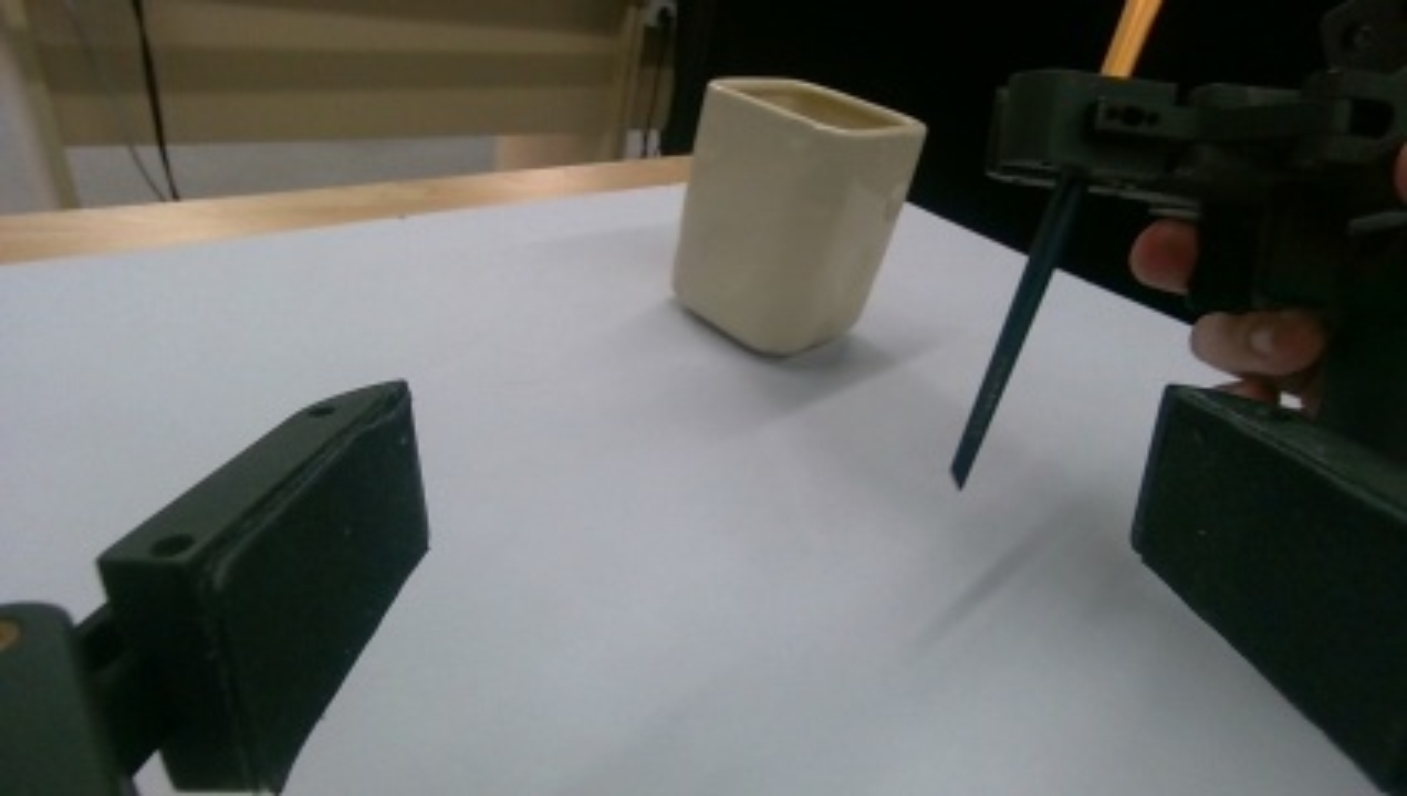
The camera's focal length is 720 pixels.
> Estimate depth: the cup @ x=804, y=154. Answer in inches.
Along the camera's viewing axis, the cup @ x=804, y=154 is 11.3 inches out.
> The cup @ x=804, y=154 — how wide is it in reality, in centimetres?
The breadth of the cup @ x=804, y=154 is about 9.4 centimetres.
